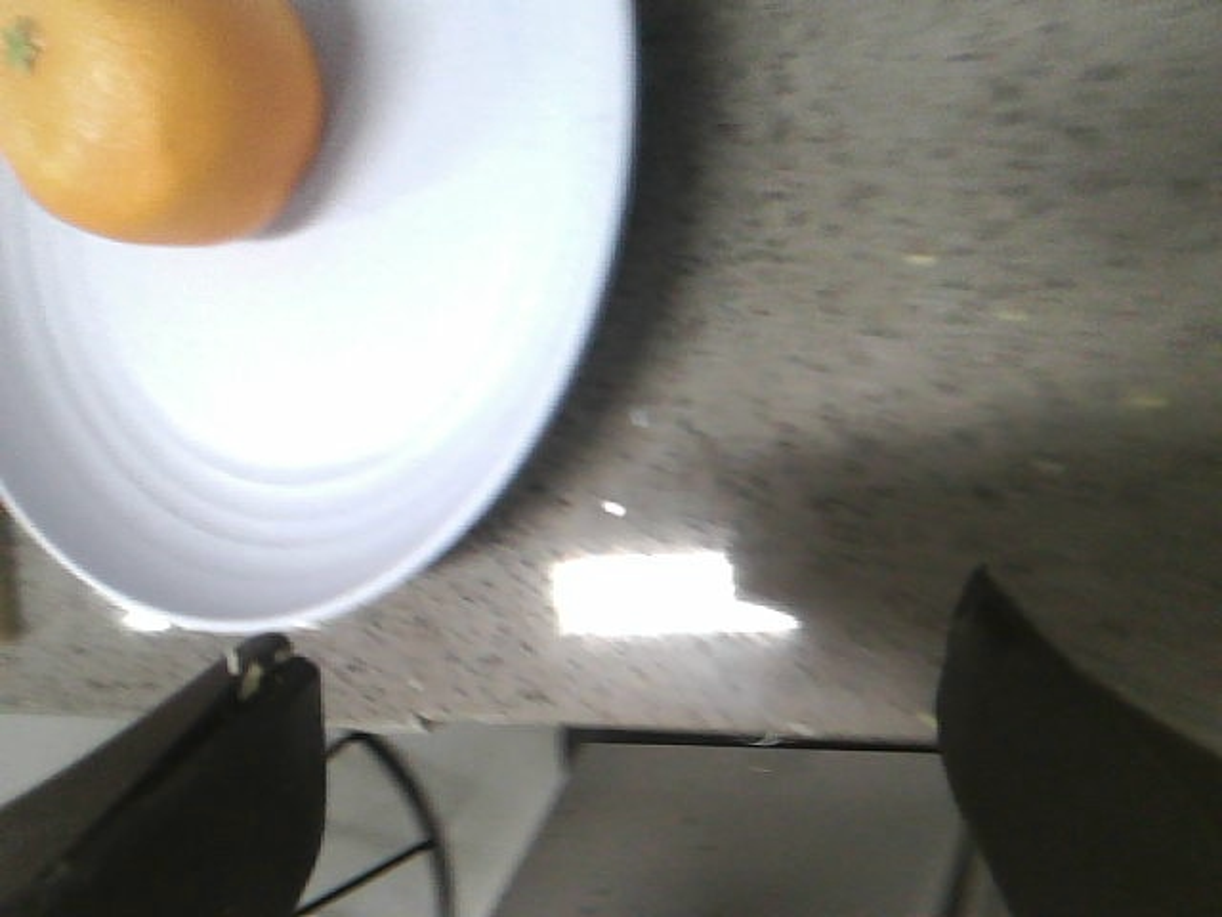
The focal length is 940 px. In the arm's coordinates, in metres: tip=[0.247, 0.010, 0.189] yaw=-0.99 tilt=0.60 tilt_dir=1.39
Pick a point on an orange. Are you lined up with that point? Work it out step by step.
Orange: at (163, 119)
Going straight down, the gripper lands at: (802, 610)
Gap right in the picture ≈ -0.110 m
Gap up in the picture ≈ 0.101 m
Picture right, in the arm's axes = (cos(yaw), sin(yaw)) = (cos(-0.99), sin(-0.99)) = (0.549, -0.836)
Picture up, in the arm's axes = (-sin(yaw), cos(yaw)) = (0.836, 0.549)
Move = gap right · picture right + gap up · picture up = -0.110 · (0.549, -0.836) + 0.101 · (0.836, 0.549) = (0.024, 0.147) m
New position = tip + move = (0.247, 0.010) + (0.024, 0.147) = (0.271, 0.157) m
Distance to move = √(0.024² + 0.147²) = 0.149 m
Lined up (within 0.02 m)? 0.149 ≥ 0.02, so no
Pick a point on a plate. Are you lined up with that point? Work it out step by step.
Plate: at (256, 428)
Going straight down, the gripper lands at: (802, 610)
Gap right in the picture ≈ -0.142 m
Gap up in the picture ≈ 0.042 m
Picture right, in the arm's axes = (cos(yaw), sin(yaw)) = (cos(-0.99), sin(-0.99)) = (0.549, -0.836)
Picture up, in the arm's axes = (-sin(yaw), cos(yaw)) = (0.836, 0.549)
Move = gap right · picture right + gap up · picture up = -0.142 · (0.549, -0.836) + 0.042 · (0.836, 0.549) = (-0.043, 0.142) m
New position = tip + move = (0.247, 0.010) + (-0.043, 0.142) = (0.204, 0.152) m
Distance to move = √((-0.043)² + 0.142²) = 0.148 m
Lined up (within 0.02 m)? 0.148 ≥ 0.02, so no
